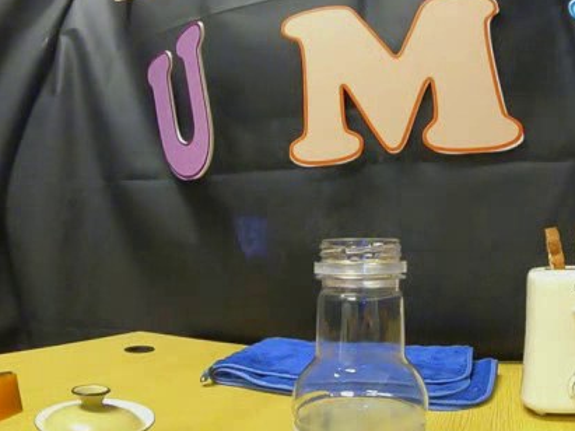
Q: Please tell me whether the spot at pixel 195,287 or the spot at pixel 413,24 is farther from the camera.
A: spot at pixel 195,287
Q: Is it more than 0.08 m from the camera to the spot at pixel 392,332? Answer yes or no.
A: Yes
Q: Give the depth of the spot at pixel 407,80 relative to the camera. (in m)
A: 0.643
